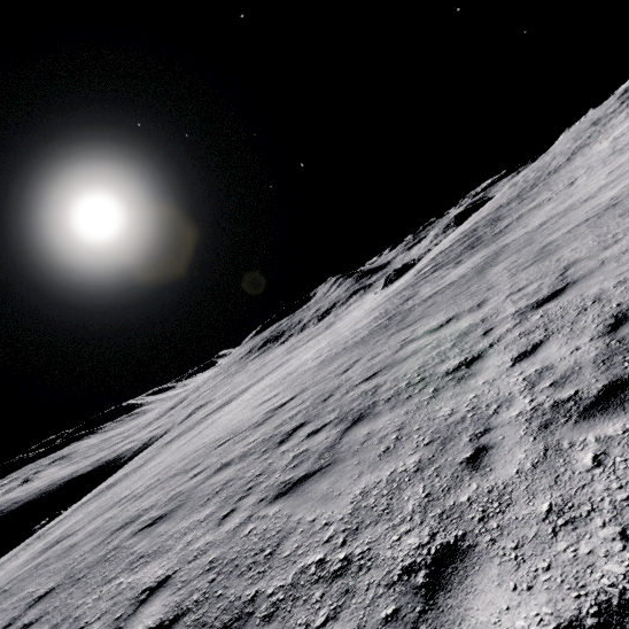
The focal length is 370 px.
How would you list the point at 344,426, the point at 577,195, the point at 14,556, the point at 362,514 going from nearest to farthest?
the point at 362,514 < the point at 344,426 < the point at 577,195 < the point at 14,556

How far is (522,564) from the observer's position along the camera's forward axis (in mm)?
2578

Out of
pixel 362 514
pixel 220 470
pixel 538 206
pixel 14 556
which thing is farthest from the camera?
pixel 14 556

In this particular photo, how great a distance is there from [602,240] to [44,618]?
13.2 meters

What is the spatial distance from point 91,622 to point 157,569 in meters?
0.96

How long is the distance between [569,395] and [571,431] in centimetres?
65

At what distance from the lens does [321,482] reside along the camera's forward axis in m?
5.29

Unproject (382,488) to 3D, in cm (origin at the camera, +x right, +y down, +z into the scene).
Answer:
(77, 199, 434)

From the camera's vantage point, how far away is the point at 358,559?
136 inches

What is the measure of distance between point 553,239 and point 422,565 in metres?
12.3

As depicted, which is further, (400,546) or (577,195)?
(577,195)

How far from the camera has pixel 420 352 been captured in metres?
8.78

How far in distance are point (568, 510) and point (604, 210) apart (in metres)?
12.3

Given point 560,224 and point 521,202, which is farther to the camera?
point 521,202

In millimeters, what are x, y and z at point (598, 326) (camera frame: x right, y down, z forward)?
(3723, 151, 5048)

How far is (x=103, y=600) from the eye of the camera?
549cm

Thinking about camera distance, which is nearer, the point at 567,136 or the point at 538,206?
the point at 538,206

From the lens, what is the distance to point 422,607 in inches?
106

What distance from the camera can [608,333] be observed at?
473cm

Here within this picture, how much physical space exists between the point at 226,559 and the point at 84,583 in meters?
3.92

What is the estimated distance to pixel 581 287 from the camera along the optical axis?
6734 millimetres

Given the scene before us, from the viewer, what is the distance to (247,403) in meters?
19.1

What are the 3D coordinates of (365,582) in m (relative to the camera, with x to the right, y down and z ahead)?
(0.41, 2.22, 3.17)
